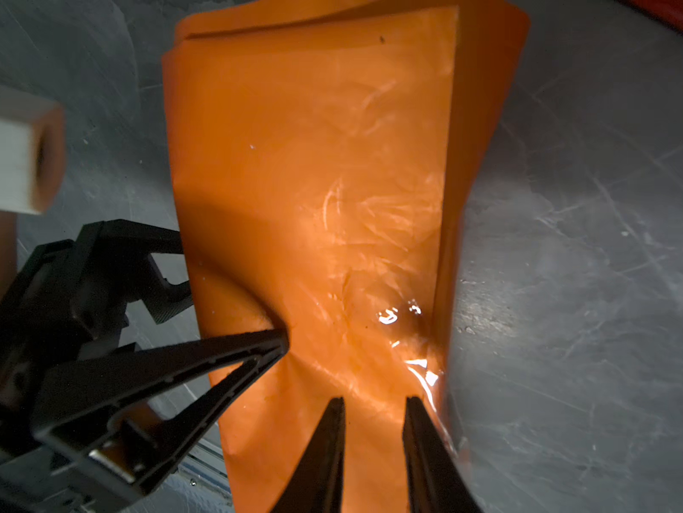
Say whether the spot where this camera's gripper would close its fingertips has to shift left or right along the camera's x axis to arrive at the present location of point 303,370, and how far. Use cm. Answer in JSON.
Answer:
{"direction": "left", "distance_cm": 2.8}

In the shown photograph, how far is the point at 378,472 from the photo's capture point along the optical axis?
13.2 centimetres

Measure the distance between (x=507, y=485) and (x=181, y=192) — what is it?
275 millimetres

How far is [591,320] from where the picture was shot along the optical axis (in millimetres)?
143

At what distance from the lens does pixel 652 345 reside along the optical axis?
0.133 m

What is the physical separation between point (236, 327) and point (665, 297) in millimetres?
216

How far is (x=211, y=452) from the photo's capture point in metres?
0.373

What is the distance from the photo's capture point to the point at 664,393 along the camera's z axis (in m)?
0.137

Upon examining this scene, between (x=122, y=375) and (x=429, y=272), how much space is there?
11.2 cm

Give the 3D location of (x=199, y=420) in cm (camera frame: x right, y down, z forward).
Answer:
(-6.2, 6.8, 13.8)

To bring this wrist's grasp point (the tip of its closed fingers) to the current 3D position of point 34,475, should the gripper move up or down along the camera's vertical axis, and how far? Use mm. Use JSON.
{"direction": "down", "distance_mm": 20}

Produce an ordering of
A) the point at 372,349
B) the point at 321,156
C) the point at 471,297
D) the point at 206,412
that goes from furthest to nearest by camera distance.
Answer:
the point at 471,297, the point at 206,412, the point at 372,349, the point at 321,156

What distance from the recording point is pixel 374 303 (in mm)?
109

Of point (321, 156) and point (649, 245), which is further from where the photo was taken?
point (649, 245)

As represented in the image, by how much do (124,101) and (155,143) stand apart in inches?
1.53

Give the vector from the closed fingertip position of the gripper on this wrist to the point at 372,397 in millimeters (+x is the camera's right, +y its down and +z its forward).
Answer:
(4, 9, 30)

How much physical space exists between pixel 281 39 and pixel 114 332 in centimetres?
16.4

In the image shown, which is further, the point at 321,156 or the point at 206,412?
the point at 206,412

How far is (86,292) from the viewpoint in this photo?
0.470 feet

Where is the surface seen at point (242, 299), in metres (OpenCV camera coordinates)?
(-0.047, 0.020, 0.148)

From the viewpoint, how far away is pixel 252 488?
178 millimetres

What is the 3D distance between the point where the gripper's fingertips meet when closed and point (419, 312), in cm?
3.5

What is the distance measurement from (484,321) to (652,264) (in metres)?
0.085

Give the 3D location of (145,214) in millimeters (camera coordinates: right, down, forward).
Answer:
(-177, -36, 283)

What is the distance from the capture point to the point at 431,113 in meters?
0.074

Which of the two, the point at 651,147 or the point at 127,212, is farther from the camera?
the point at 127,212

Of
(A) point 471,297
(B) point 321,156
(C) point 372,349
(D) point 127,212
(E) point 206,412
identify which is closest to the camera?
(B) point 321,156
